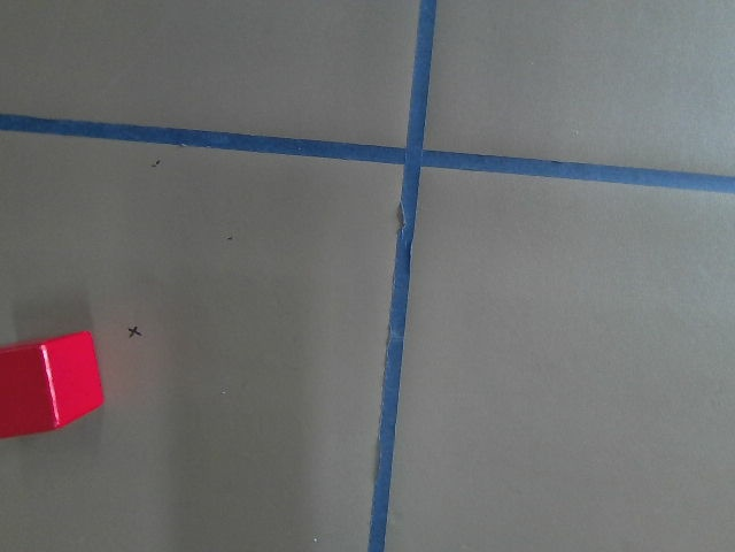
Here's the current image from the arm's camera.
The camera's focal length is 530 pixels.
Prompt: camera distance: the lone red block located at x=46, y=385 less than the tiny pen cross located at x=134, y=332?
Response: Yep

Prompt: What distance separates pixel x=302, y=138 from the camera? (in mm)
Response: Approx. 332 mm

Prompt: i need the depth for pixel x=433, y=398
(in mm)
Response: Approx. 343 mm

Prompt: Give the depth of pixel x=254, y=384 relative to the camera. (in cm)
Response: Approx. 34.3 cm

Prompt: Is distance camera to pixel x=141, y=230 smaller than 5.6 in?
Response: Nope

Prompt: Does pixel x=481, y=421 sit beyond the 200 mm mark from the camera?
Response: Yep

